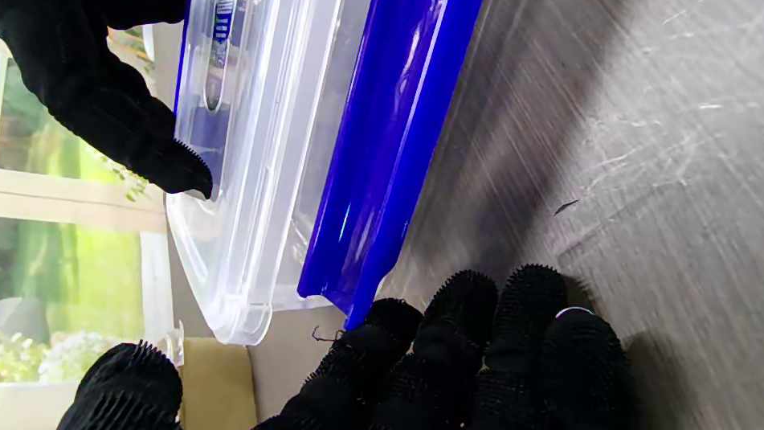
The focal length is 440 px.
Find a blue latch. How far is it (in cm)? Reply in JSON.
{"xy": [391, 113], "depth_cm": 12.6}
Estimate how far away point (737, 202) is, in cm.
9.0
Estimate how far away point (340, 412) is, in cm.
10.3
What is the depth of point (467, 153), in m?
0.150
